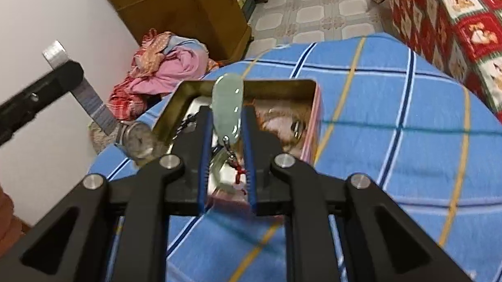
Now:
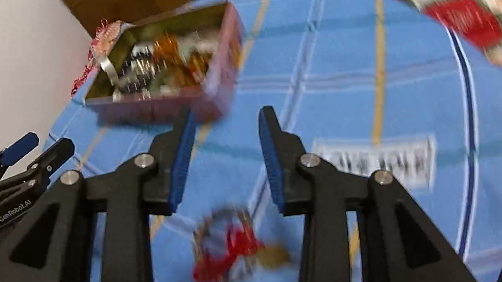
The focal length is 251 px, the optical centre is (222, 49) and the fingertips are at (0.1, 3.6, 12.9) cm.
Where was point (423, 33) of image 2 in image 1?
[500, 153]
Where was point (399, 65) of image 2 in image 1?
[472, 192]
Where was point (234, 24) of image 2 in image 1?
[318, 110]
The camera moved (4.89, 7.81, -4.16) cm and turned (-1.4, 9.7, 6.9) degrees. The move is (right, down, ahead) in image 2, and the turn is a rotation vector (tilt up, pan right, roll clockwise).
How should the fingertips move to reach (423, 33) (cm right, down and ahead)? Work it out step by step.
Same point in image 1: (500, 153)
Lens distortion: too large to triangulate
Depth ≈ 18.3 cm
Right of the camera ≈ 19.4 cm
Down from the camera ≈ -1.6 cm
From the fingertips = (right, down, depth) - fingertips = (19.4, -1.6, 18.3) - (0.1, 3.6, 12.9) = (19.3, -5.2, 5.4) cm
Is that point where the fingertips would close? no
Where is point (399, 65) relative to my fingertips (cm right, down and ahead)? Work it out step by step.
Same point in image 1: (472, 192)
Lens distortion: too large to triangulate
Depth ≈ 17.9 cm
Right of the camera ≈ 15.5 cm
Down from the camera ≈ 1.4 cm
From the fingertips = (right, down, depth) - fingertips = (15.5, 1.4, 17.9) - (0.1, 3.6, 12.9) = (15.4, -2.2, 5.0) cm
Is that point where the fingertips would close? no
